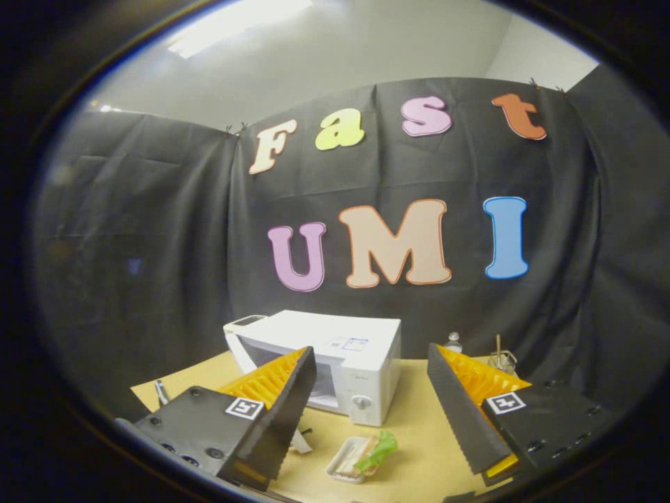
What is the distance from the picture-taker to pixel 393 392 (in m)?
0.474

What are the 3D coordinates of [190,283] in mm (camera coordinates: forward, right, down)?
(900, -693, 161)

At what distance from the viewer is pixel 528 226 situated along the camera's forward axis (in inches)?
20.42

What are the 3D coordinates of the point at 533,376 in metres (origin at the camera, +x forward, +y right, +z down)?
(0.498, 0.784, 0.593)

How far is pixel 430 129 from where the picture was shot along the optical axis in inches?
25.24

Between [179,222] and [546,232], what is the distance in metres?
1.475

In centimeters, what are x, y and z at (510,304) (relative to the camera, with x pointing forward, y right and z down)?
(55.8, 57.2, 19.9)

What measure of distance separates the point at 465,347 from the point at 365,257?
516mm

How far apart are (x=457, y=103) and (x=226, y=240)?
1.266 m

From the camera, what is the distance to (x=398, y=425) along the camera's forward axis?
359 millimetres

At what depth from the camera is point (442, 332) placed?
658 millimetres

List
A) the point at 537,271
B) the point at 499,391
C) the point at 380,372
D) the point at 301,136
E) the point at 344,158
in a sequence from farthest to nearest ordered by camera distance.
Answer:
the point at 301,136
the point at 344,158
the point at 537,271
the point at 380,372
the point at 499,391

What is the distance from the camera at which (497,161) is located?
544 millimetres

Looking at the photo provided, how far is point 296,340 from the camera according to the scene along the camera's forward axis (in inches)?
19.41

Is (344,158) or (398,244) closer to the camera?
(398,244)

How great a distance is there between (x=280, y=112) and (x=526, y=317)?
1.535 m

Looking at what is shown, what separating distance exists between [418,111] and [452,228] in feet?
1.752

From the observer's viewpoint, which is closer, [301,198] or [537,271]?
[537,271]

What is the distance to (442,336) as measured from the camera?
659 mm

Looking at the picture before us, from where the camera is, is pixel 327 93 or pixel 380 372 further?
pixel 327 93

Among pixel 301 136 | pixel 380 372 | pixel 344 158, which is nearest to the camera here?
pixel 380 372

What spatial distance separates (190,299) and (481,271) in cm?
120.5

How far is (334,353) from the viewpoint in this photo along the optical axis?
0.418m
